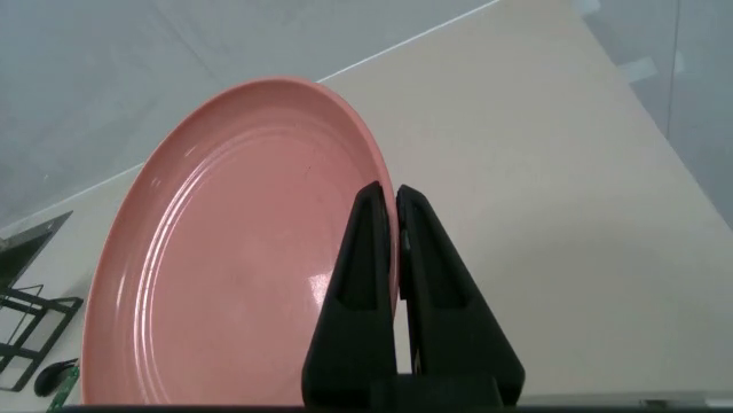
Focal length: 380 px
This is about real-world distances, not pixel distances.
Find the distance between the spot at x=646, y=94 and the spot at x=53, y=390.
40.2 inches

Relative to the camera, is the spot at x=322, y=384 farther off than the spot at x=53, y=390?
no

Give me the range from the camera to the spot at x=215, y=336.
6.1 inches

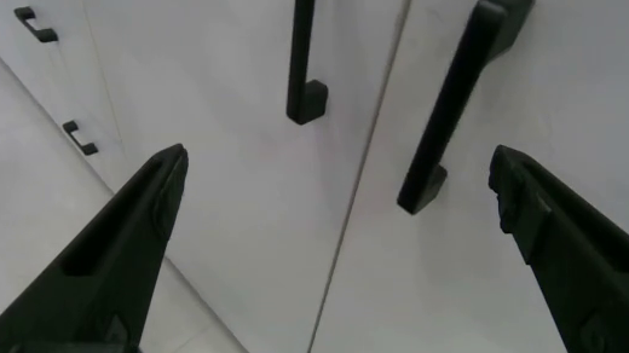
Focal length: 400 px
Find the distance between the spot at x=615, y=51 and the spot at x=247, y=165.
10.2 inches

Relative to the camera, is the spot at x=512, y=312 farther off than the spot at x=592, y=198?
yes

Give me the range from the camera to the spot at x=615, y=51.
4.5 inches

